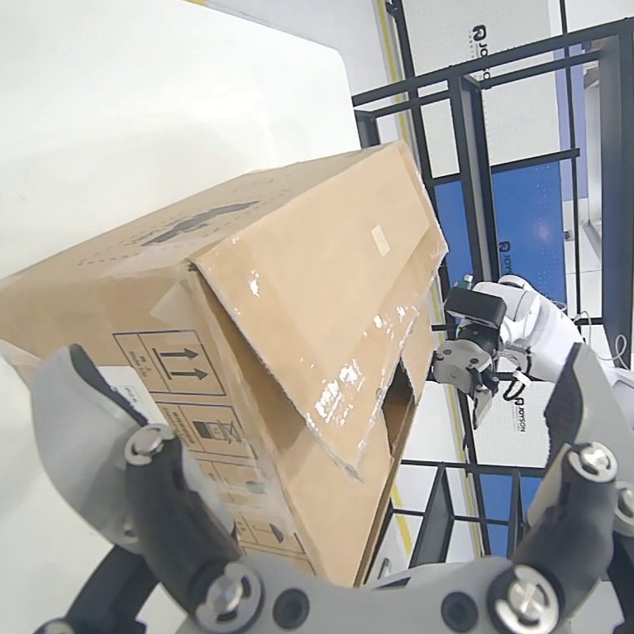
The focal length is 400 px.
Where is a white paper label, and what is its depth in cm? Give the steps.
Location: (121, 377)
Opposite edges: (110, 366), (164, 416)
Span in the image = √((164 − 110)² + (416 − 366)²) = 74 px
Physical span ≈ 3.2 cm
Depth = focal length × physical span / span in the image = 400 × 3.2 / 74 = 17.3 cm
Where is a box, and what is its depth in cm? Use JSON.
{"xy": [261, 316], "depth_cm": 14.5}
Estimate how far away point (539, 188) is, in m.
2.723
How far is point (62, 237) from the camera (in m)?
0.243
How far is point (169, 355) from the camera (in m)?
0.152
